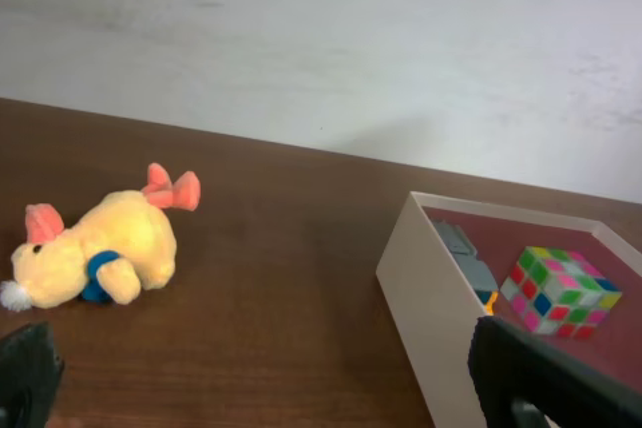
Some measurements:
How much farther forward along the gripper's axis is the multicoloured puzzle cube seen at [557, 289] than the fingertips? ~21.8 centimeters
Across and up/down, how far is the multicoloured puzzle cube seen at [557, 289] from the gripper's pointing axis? right by 24.3 centimeters, then down by 16.3 centimeters
